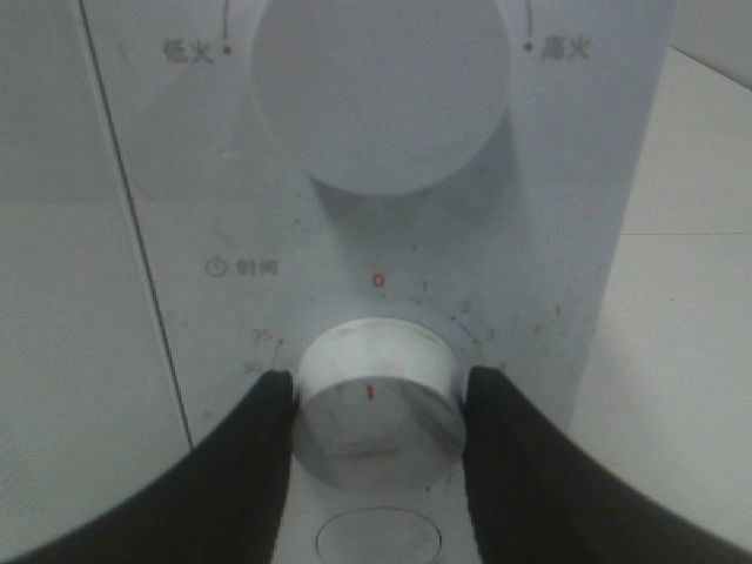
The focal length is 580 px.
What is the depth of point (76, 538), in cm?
6.4
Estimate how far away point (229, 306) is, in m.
0.13
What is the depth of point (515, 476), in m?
0.09
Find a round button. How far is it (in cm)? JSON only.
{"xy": [378, 542], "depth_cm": 16.9}
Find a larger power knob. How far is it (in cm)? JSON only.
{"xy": [382, 88], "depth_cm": 8.4}
